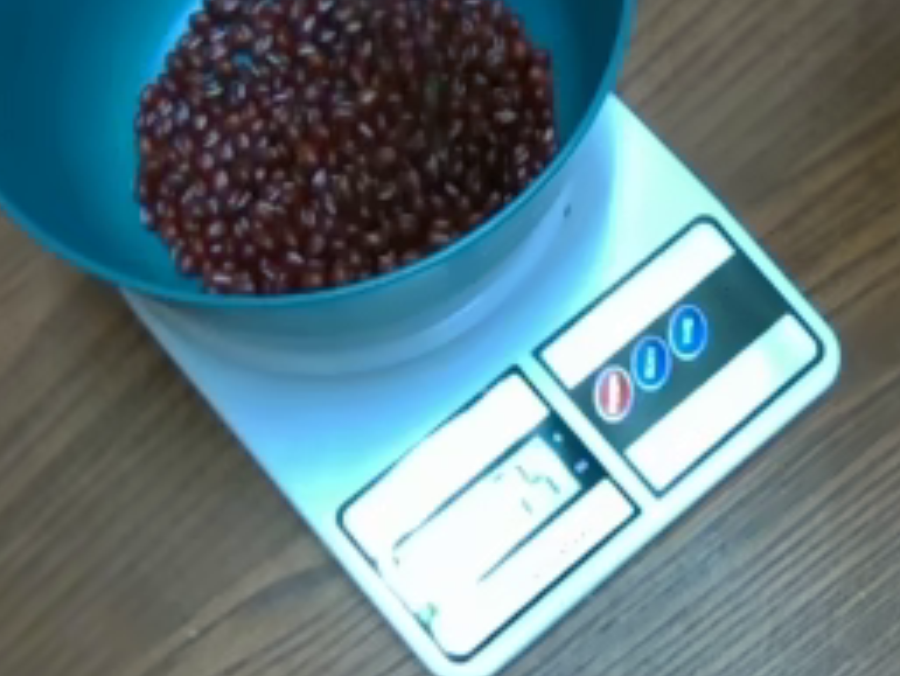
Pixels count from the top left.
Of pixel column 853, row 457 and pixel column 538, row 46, pixel column 538, row 46 is higher.
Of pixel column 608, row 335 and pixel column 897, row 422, pixel column 608, row 335 is higher.
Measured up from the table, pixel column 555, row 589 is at 1.5cm.
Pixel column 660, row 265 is 2.2cm above the table.
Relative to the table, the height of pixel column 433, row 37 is 4.7cm.
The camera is 33.4cm above the table.
